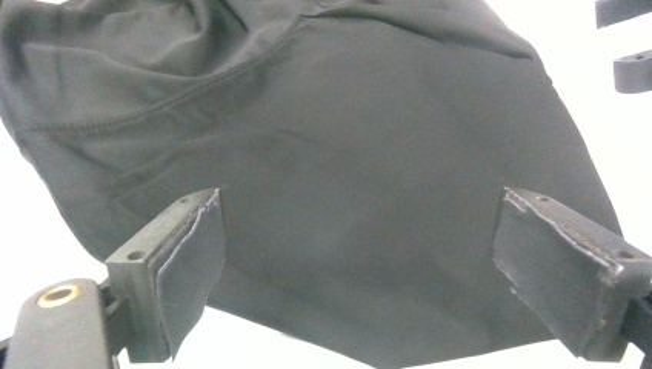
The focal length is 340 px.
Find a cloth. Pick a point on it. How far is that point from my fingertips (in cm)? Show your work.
Where the fingertips would meet: pixel (354, 206), depth ≈ 11.4 cm
Cloth: pixel (369, 169), depth ≈ 17.3 cm
Ahead = object depth − fingertip depth = 17.3 − 11.4 = 5.9 cm
Right of the fingertips ≈ 1.3 cm
Down from the fingertips ≈ -1.5 cm
Straight-line distance = √(ahead² + right² + down²) = √(5.9² + 1.3² + (-1.5)²) = 6.2 cm
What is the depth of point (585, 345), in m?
0.065
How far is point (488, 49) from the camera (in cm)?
22.2
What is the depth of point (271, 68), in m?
0.210
